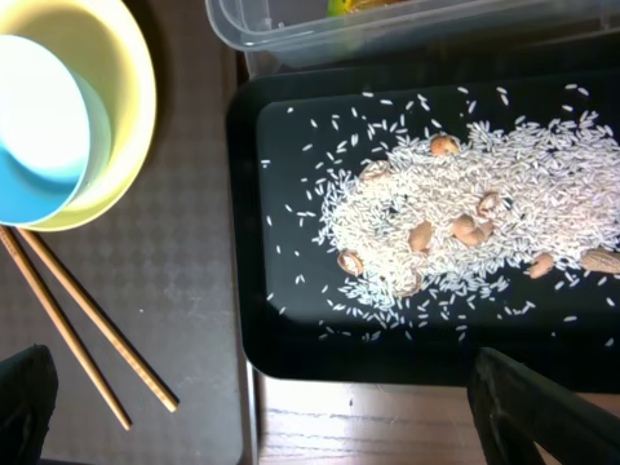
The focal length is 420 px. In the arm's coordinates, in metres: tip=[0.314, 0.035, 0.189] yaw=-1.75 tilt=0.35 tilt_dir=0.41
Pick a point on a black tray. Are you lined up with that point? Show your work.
Black tray: pixel (568, 355)
Going straight down, the gripper lands at: (316, 242)
Offset right in the picture ≈ 0.162 m
Offset up in the picture ≈ -0.066 m
Picture right, in the arm's axes = (cos(yaw), sin(yaw)) = (cos(-1.75), sin(-1.75)) = (-0.178, -0.984)
Picture up, in the arm's axes = (-sin(yaw), cos(yaw)) = (0.984, -0.178)
Move = offset right · picture right + offset up · picture up = 0.162 · (-0.178, -0.984) + (-0.066) · (0.984, -0.178) = (-0.094, -0.148) m
New position = tip + move = (0.314, 0.035) + (-0.094, -0.148) = (0.220, -0.113) m
Distance to move = √((-0.094)² + (-0.148)²) = 0.175 m
Lined up (within 0.02 m)? 0.175 ≥ 0.02, so no
